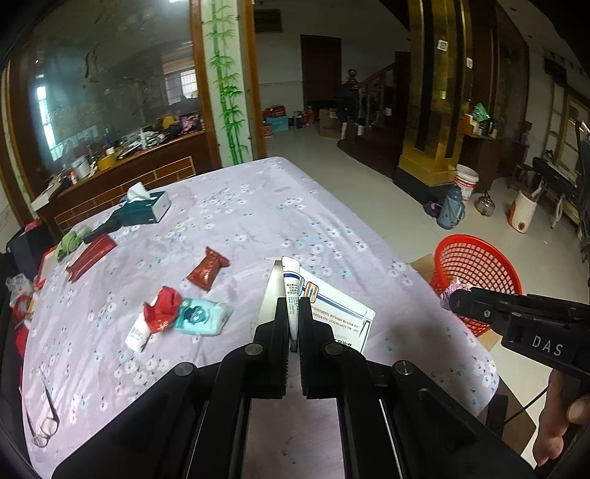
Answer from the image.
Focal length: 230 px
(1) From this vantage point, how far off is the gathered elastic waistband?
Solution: This photo doesn't show any gathered elastic waistband.
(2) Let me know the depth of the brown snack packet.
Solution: Around 35.6 cm.
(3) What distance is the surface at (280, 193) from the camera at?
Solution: The camera is 57.5 cm from the surface at (280, 193).
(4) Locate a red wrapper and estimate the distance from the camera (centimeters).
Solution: (162, 308), 28.8 cm
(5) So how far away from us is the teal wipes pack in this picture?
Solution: 28.9 cm or so.
